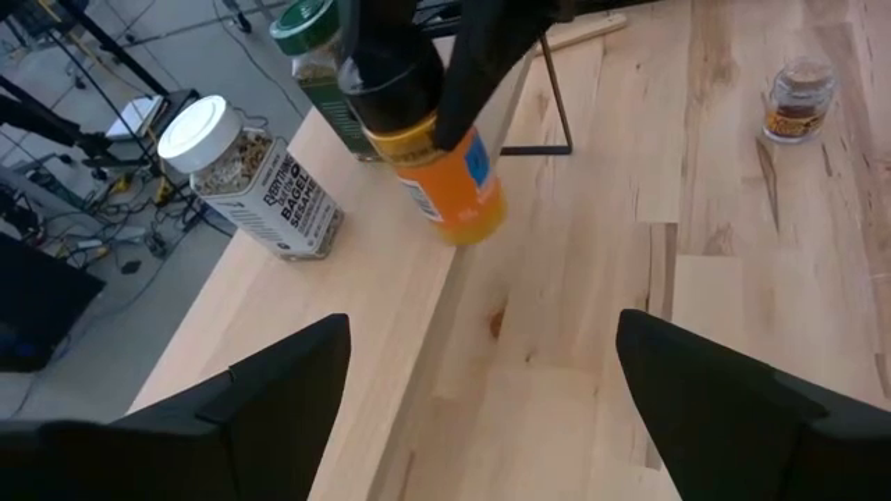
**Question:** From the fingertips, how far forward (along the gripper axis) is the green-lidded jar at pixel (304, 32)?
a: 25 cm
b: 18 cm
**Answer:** b

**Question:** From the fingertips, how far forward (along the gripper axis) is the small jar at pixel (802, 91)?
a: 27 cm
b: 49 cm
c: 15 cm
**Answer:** a

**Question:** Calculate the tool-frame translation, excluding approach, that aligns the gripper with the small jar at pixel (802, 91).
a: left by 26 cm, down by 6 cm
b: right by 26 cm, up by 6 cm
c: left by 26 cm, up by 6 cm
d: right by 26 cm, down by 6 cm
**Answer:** b

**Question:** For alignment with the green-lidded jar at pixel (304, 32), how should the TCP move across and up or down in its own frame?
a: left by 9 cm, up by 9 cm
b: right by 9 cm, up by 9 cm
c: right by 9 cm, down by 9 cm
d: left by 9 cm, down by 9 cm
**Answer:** a

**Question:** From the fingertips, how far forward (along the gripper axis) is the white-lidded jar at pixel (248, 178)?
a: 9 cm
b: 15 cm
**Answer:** b

